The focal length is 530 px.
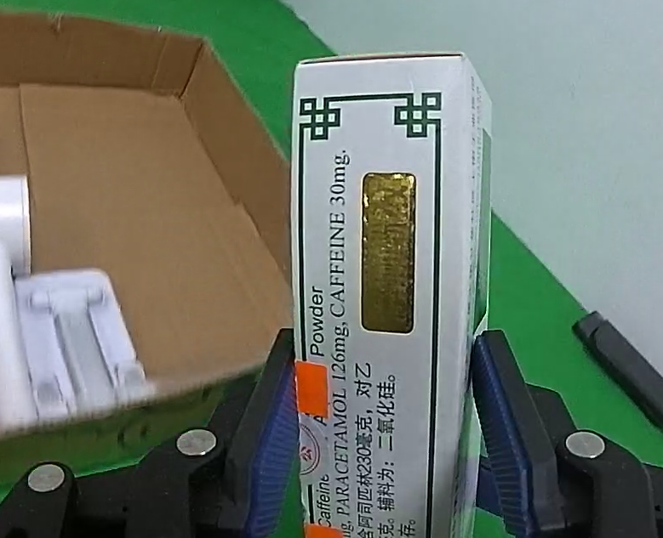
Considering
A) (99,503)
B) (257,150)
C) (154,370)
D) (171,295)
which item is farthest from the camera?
(257,150)

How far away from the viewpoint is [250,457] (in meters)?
0.086

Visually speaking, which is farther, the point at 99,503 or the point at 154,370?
the point at 154,370

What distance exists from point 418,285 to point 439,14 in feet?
2.456

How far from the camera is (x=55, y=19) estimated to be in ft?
1.209

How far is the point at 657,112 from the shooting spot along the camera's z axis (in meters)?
0.525

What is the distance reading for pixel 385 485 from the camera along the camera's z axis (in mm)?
114

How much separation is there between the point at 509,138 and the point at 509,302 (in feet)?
0.854

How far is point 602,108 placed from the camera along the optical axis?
57.5cm

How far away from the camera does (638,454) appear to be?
45.0 cm

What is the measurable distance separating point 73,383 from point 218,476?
7.71 inches

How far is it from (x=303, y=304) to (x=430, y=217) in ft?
0.108

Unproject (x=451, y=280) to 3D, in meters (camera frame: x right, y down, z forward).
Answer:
(0.024, 0.003, 0.103)

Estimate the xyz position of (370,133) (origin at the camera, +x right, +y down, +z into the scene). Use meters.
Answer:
(0.008, -0.027, 0.103)

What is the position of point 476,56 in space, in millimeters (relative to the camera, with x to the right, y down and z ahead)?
(207, -307, 693)

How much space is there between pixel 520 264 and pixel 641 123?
238mm

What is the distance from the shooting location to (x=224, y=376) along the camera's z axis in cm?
23.8

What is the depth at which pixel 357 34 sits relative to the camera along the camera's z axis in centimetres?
85.0

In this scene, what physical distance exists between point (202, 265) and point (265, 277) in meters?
0.049

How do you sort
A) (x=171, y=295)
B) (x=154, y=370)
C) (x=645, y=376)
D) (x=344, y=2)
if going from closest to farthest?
(x=154, y=370)
(x=171, y=295)
(x=645, y=376)
(x=344, y=2)

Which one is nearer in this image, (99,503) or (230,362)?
(99,503)

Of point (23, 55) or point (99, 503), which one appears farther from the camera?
point (23, 55)

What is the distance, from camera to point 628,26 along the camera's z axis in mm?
527
